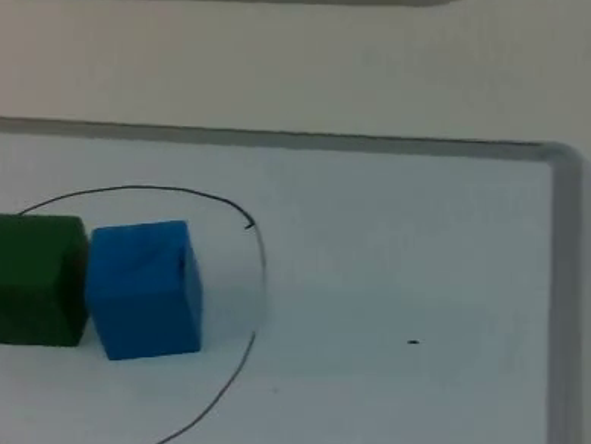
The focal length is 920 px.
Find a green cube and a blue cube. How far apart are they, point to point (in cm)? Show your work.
Green cube: at (22, 282), depth ≈ 46.0 cm
Blue cube: at (143, 292), depth ≈ 44.5 cm
Offset across the image ≈ 6.3 cm
Depth offset = 46.0 - 44.5 = 1.5 cm
Straight-line distance = √(offset across the image² + depth offset²) = √(6.3² + 1.5²) = 6.5 cm
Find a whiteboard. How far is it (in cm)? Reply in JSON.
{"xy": [391, 421], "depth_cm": 45.1}
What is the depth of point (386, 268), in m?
0.52
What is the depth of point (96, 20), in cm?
72.1
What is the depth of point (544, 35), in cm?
66.5
